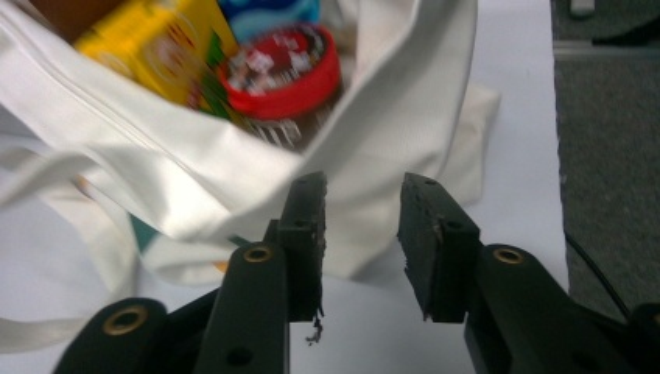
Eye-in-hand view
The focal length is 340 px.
what depth is point (559,240) at
In inches, please.
7 inches
If you stretched a string from point (327,285) straight to point (579,217), how long would it be in inches?
34 inches
Which one is less deep in the scene, point (50,293) or point (327,285)?
point (327,285)
Depth estimate for point (374,326), please. In inches, please.
6 inches
depth of point (579,217)
In inches, please.
32 inches
For this image, is point (190,89) less than 10 inches away from the camera?
yes
